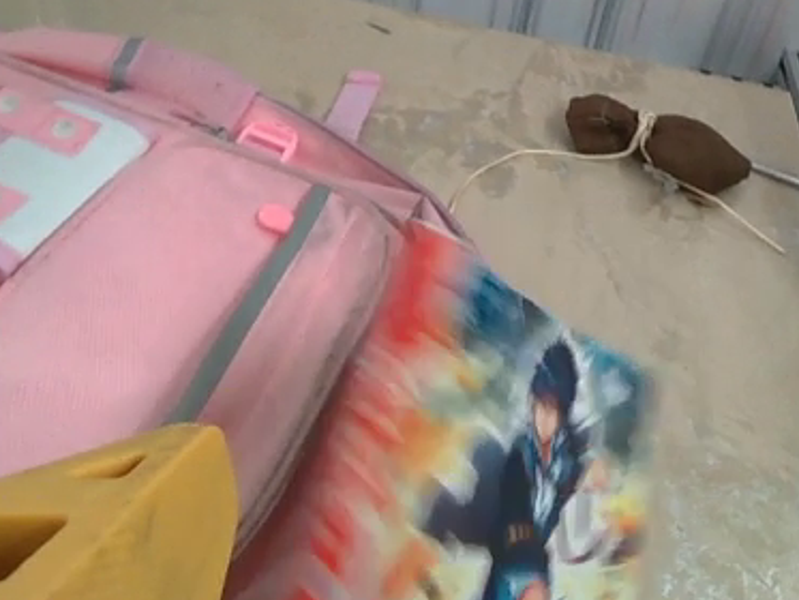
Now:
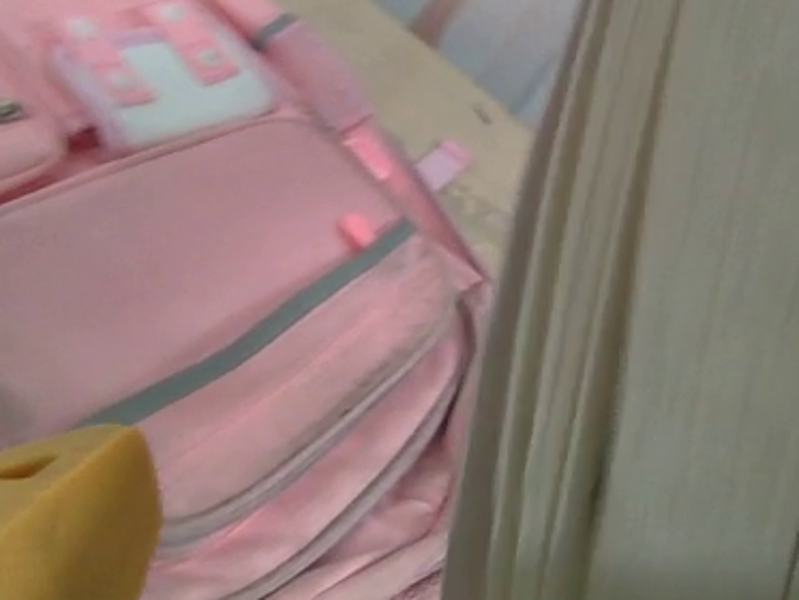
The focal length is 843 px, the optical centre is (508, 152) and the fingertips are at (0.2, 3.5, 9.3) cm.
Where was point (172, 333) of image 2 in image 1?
[131, 411]
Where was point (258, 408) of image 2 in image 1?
[240, 431]
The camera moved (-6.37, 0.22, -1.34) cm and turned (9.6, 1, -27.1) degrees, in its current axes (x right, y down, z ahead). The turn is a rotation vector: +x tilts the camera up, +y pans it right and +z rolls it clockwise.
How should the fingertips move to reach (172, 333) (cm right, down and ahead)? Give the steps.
Match in image 1: (131, 411)
Lens distortion: small
With the camera's turn undone = (131, 411) rotated by (-9.6, -1, 27.1) degrees = (-20, 350)
Disparity in x = -20 - 172 = -192 px
Pixels from centre = -20 - 508 = -528 px
Depth = (focal length × move right - pixels from centre × move ahead) / disparity = (843 × (-6.37) - (-528) × (-1.34)) / (-192) = (-5369.91 - 707.52) / (-192) = -6077.43 / (-192) = 31.7 cm
Right of the camera = (x - centre x) × depth / focal length = (172 - 508) × 31.7 / 843 = -12.6 cm
Down from the camera = (y - centre y) × depth / focal length = (333 - 152) × 31.7 / 843 = 6.8 cm
Offset = (right, down, depth) - fingertips = (-12.6, 6.8, 31.7) - (0.2, 3.5, 9.3) = (-12.8, 3.3, 22.4) cm
Between the fingers? no
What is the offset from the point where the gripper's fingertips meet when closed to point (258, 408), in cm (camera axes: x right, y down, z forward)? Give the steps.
Match in image 1: (240, 431)
Lens distortion: small
With the camera's turn undone = (240, 431) rotated by (-9.6, -1, 27.1) degrees = (70, 423)
Disparity in x = 70 - 258 = -188 px
Pixels from centre = 70 - 508 = -438 px
Depth = (focal length × move right - pixels from centre × move ahead) / disparity = (843 × (-6.37) - (-438) × (-1.34)) / (-188) = (-5369.91 - 586.92) / (-188) = -5956.83 / (-188) = 31.7 cm
Right of the camera = (x - centre x) × depth / focal length = (258 - 508) × 31.7 / 843 = -9.4 cm
Down from the camera = (y - centre y) × depth / focal length = (408 - 152) × 31.7 / 843 = 9.6 cm
Offset = (right, down, depth) - fingertips = (-9.4, 9.6, 31.7) - (0.2, 3.5, 9.3) = (-9.6, 6.1, 22.4) cm
Between the fingers? no
